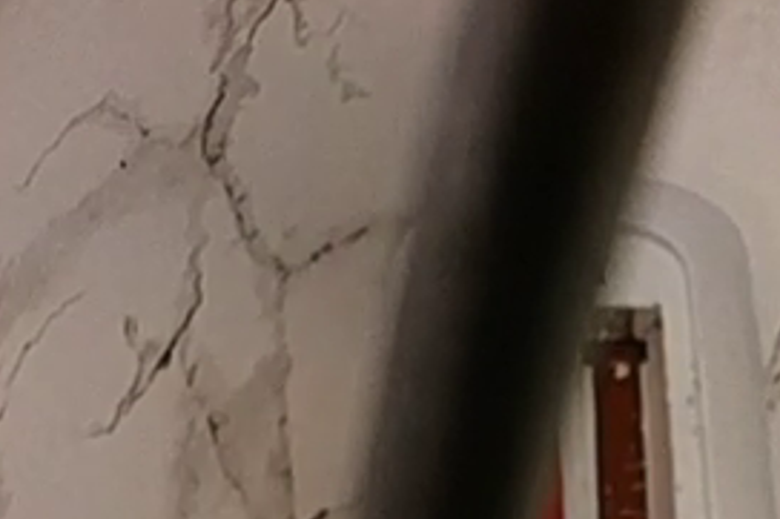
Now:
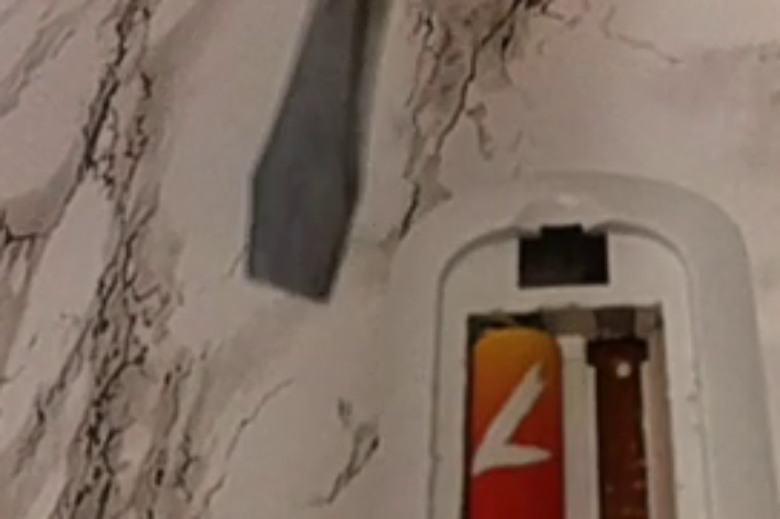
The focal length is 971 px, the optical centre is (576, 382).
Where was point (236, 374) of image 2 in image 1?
[23, 292]
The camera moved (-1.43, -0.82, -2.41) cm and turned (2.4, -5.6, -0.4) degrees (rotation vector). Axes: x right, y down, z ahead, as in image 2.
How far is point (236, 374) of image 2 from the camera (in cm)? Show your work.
In image 1: (23, 292)
Lens distortion: too large to triangulate
Depth by eye ≈ 18.5 cm
